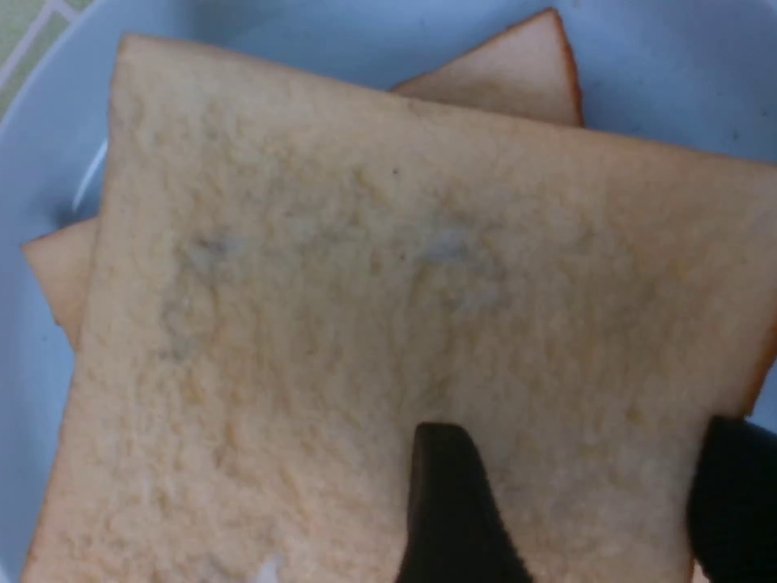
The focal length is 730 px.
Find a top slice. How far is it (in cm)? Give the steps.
Pixel: (348, 283)
Endpoints: (84, 309), (707, 422)
Size in pixels = √((707 - 84)² + (422 - 309)²) = 633 px
Actual size ≈ 10.1 cm
Depth = focal length · actual size / size in pixels = 730 · 10.1 / 633 = 11.6 cm
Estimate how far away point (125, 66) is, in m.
0.12
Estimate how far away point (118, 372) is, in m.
0.13
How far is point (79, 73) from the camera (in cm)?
15.4
